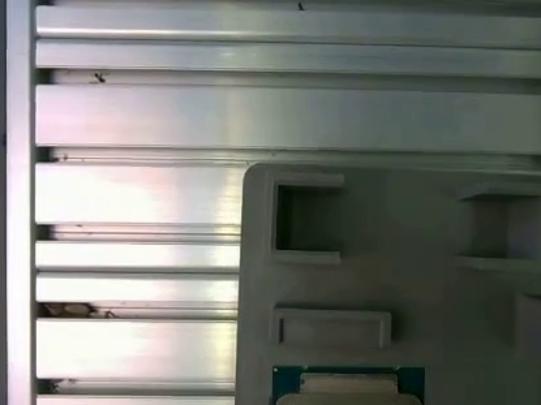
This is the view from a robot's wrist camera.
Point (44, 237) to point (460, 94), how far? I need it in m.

0.226

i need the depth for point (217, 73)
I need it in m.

0.272

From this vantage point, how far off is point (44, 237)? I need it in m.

0.274

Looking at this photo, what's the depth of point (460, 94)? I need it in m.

0.263

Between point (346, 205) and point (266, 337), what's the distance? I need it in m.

0.077

